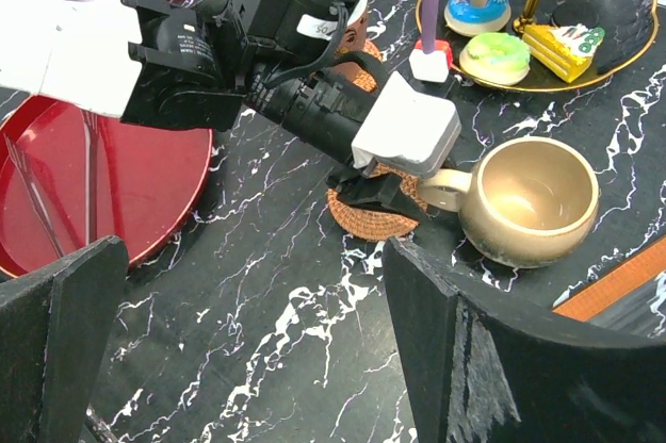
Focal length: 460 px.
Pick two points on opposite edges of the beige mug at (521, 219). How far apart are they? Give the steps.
Physical size ≈ 9.8 cm
Edge pixels: (492, 150), (541, 265)
Size in the image = √((541 − 492)² + (265 − 150)²) = 125 px
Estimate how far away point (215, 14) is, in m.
0.31
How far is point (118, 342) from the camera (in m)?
0.46
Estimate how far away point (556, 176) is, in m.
0.39
